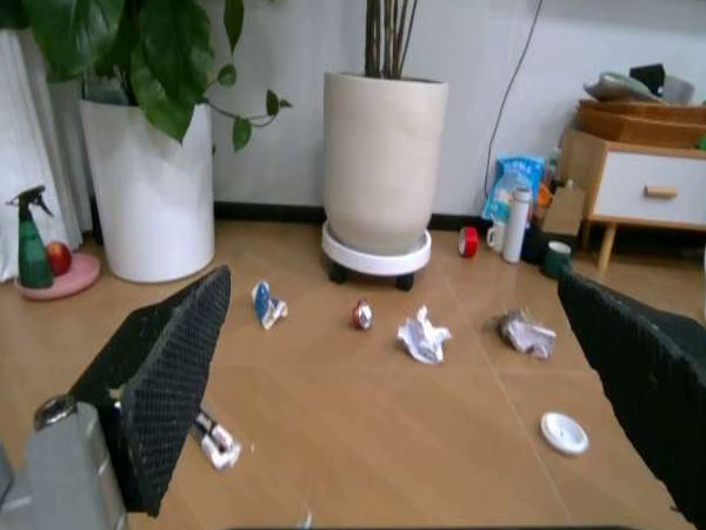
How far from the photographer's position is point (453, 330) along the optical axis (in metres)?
1.095

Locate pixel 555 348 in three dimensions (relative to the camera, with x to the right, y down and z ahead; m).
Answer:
(0.578, 0.177, 1.064)

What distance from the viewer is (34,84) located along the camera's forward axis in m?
1.061

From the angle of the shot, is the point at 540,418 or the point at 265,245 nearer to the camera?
the point at 540,418

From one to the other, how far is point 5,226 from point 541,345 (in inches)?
60.18

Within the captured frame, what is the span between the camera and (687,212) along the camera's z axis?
1412 mm

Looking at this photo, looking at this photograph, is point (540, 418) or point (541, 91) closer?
point (540, 418)

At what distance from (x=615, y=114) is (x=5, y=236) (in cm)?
201.9

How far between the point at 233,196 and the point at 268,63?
1.437ft

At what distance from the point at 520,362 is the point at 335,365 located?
1.617 ft

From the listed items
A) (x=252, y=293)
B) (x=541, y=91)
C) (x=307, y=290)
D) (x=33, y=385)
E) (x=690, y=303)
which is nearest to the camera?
(x=33, y=385)

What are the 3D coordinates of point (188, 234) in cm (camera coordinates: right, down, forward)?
(-52.0, -7.1, 119.9)

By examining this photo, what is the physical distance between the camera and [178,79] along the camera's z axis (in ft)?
3.195

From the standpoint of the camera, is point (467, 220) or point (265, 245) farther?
point (467, 220)

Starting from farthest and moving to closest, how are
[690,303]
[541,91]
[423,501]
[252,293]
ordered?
[541,91] > [690,303] > [252,293] > [423,501]

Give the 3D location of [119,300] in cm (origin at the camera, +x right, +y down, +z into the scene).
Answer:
(-67.1, 7.8, 108.0)

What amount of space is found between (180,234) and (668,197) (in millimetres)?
1742

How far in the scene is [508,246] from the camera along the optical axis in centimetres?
149.6

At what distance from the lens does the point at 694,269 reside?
1571 mm

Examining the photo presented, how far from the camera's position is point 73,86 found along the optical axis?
1.233 meters

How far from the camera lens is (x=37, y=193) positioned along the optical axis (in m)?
1.030

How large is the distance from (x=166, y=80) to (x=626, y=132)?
1.528m

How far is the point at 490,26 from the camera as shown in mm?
1503
